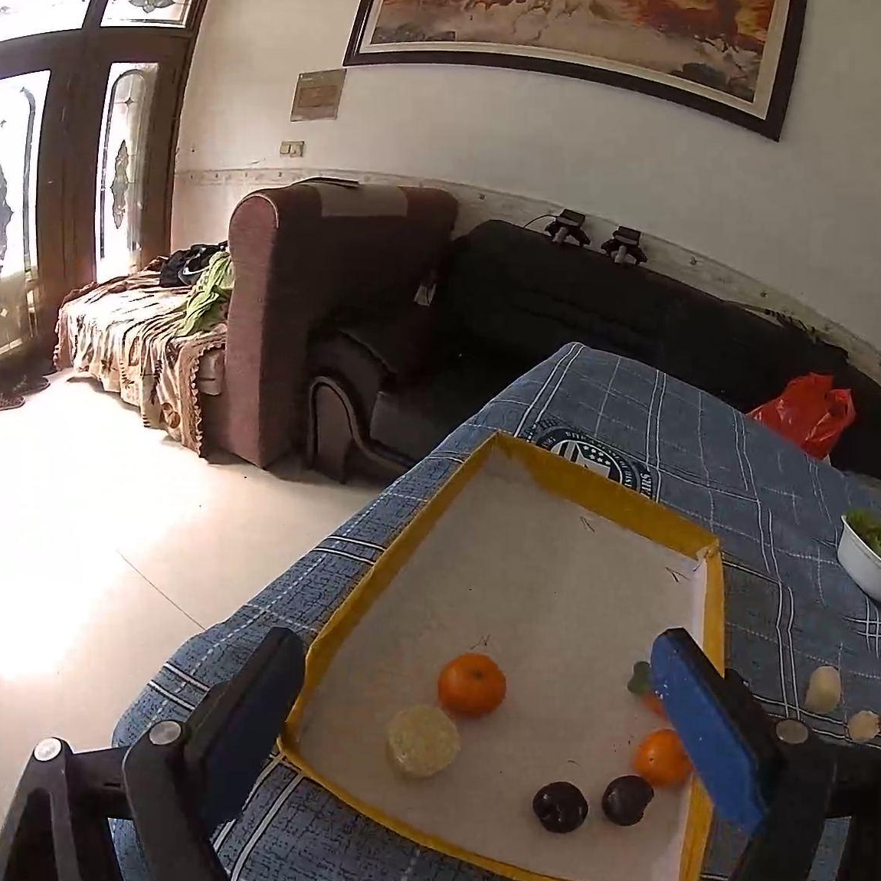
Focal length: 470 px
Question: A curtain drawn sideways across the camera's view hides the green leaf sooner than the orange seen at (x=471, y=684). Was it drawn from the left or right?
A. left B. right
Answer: B. right

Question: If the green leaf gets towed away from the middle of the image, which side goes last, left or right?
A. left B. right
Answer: A. left

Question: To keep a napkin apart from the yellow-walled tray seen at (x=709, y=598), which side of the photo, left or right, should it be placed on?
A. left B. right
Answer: A. left

